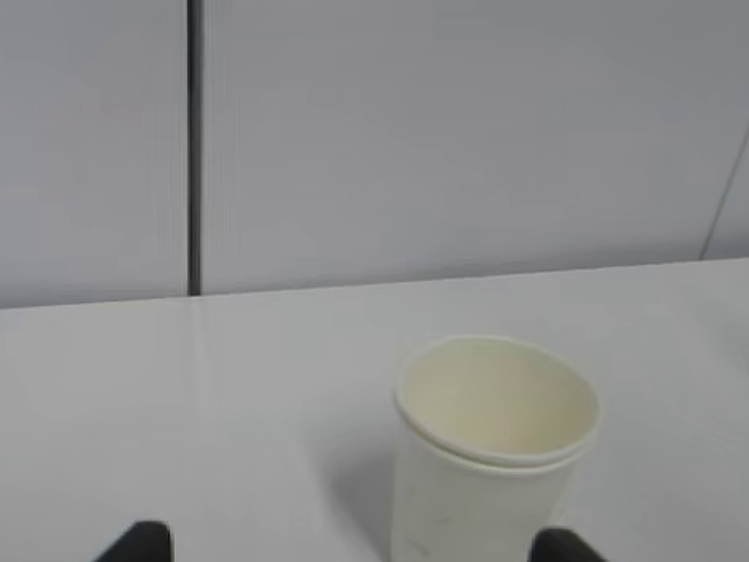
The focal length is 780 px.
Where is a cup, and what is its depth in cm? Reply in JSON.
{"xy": [499, 416], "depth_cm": 30.0}
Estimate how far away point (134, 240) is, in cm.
46.2
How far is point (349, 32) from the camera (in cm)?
43.6
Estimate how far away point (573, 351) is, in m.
0.47
